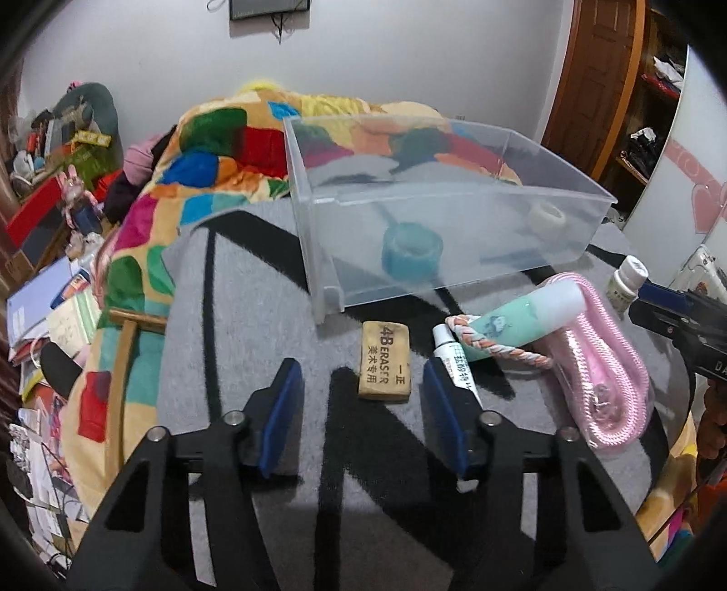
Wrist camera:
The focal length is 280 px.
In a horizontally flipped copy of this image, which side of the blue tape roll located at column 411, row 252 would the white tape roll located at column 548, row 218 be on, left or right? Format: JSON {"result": "left"}
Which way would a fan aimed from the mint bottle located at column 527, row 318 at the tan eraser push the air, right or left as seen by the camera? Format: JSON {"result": "left"}
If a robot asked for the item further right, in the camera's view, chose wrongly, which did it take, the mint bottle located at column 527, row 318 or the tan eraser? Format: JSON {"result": "the tan eraser"}
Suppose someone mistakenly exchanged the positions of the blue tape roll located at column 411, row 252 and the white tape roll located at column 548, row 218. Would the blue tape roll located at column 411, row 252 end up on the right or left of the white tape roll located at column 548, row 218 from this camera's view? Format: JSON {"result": "right"}
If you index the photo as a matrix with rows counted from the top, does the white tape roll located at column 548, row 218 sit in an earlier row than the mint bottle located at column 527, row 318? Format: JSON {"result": "yes"}
